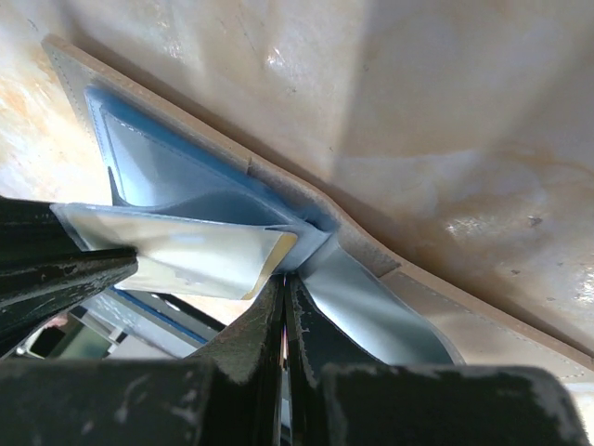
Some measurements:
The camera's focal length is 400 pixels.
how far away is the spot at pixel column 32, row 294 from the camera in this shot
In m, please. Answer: 0.088 m
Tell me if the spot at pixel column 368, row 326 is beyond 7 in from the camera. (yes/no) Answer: No
